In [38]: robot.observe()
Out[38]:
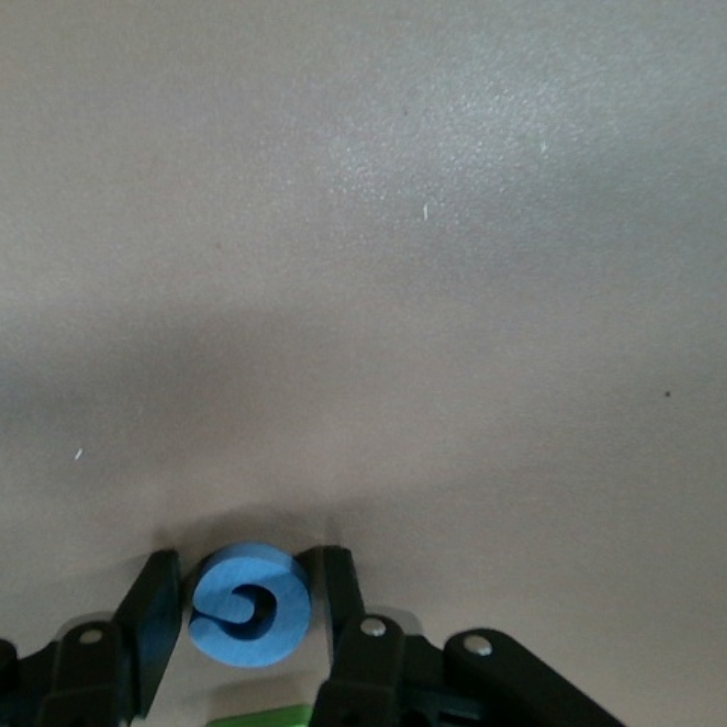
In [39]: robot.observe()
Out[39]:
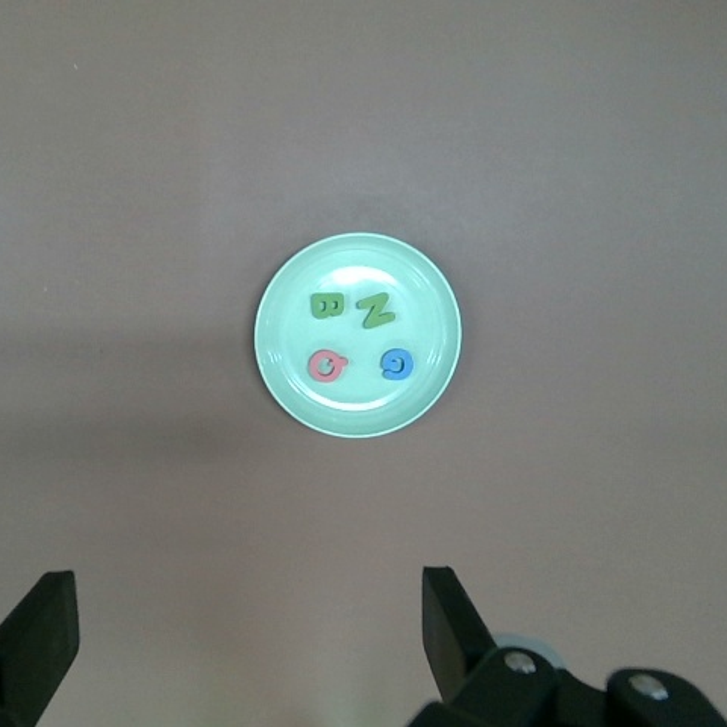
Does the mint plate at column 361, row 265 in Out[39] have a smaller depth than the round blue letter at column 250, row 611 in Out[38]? No.
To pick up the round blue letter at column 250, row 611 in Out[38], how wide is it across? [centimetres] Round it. 3 centimeters.
